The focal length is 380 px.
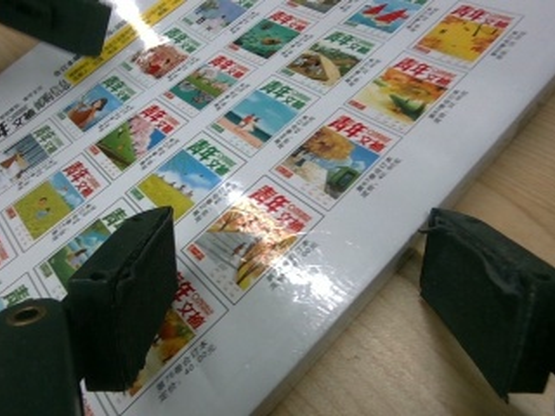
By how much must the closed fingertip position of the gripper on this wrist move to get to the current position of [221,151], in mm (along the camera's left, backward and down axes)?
(26, -19, -26)

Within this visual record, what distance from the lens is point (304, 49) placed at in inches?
5.95

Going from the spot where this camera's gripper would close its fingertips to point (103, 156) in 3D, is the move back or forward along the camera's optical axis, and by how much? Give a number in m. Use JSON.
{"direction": "forward", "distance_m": 0.030}

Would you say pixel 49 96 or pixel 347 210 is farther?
pixel 49 96

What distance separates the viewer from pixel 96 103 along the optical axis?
0.524 ft

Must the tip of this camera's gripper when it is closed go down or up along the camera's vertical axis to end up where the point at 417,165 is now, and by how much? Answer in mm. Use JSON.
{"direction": "up", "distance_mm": 19}

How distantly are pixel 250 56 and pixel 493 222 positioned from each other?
0.110 meters

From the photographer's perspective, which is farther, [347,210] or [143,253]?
[347,210]

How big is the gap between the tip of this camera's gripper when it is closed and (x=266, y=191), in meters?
0.017

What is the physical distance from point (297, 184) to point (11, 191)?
0.112 metres

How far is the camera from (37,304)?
63mm

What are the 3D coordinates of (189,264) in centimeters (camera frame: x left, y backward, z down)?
(2.6, -11.0, 1.7)

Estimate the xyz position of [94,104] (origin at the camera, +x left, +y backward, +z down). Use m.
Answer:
(0.079, -0.159, -0.044)

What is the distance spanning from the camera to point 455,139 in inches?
4.56

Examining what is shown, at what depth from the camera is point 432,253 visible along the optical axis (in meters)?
0.087

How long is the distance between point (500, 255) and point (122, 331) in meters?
0.067

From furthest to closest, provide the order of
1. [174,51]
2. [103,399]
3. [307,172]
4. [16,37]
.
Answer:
[16,37]
[174,51]
[307,172]
[103,399]

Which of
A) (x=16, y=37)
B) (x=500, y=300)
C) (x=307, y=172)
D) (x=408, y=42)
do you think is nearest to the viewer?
(x=500, y=300)

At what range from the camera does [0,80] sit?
0.599 feet

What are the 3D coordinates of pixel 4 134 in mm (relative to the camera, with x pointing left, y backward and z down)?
(120, -161, -32)

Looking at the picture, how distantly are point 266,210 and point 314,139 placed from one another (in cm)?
3.0

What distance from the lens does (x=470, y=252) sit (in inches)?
2.86

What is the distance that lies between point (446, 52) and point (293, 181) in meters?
0.074

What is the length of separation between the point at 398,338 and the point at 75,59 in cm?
18.6

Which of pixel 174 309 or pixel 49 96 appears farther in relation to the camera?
pixel 49 96

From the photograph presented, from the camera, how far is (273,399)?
9.4 cm

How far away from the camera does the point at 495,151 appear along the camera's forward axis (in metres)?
0.119
